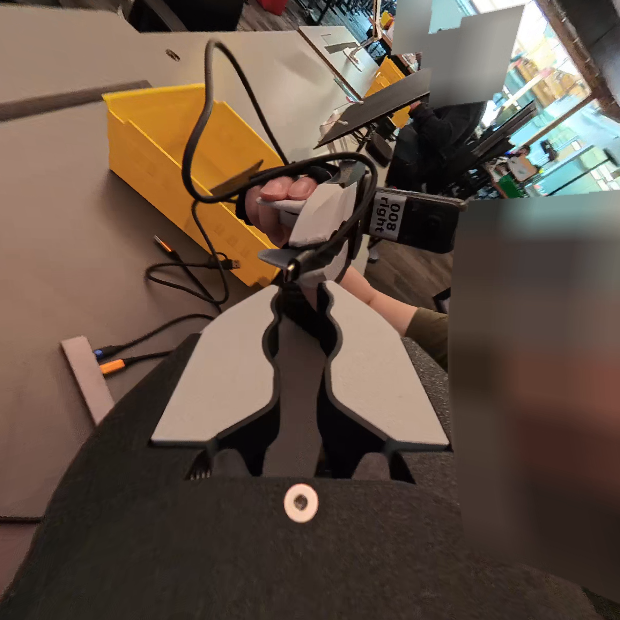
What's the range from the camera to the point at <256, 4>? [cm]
Approximately 333.6 centimeters.

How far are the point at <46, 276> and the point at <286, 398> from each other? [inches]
Approximately 12.7 inches.

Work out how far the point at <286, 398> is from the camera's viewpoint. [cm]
Approximately 41.5 centimeters.

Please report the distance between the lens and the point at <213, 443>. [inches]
Approximately 2.5 inches.

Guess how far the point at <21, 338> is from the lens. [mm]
Approximately 265 millimeters.

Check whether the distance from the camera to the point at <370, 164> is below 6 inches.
Nope.

